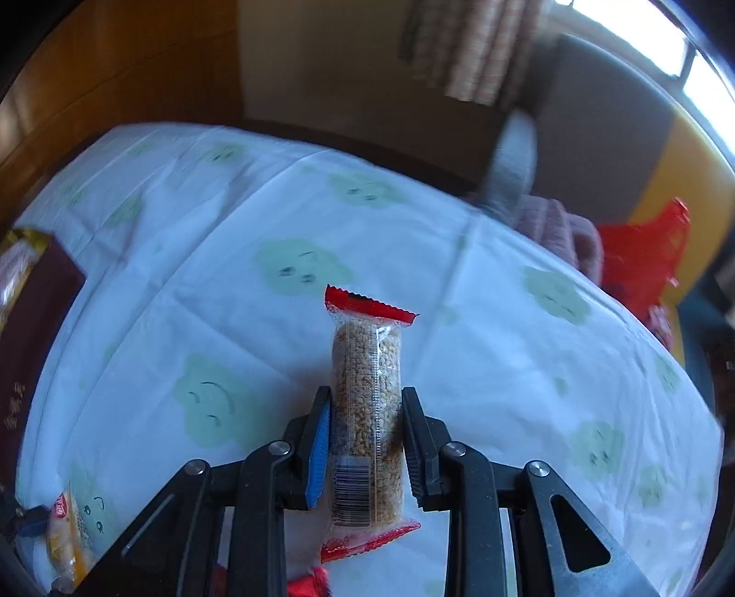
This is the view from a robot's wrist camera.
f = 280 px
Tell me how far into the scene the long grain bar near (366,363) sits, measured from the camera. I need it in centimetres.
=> Approximately 10.9 cm
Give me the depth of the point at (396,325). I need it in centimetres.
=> Approximately 12.2 cm
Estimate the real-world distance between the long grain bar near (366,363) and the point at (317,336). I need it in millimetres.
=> Approximately 54 mm
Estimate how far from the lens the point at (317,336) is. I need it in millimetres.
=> Approximately 155 mm
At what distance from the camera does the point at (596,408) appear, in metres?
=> Approximately 0.145 m
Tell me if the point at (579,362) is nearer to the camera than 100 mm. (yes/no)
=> No
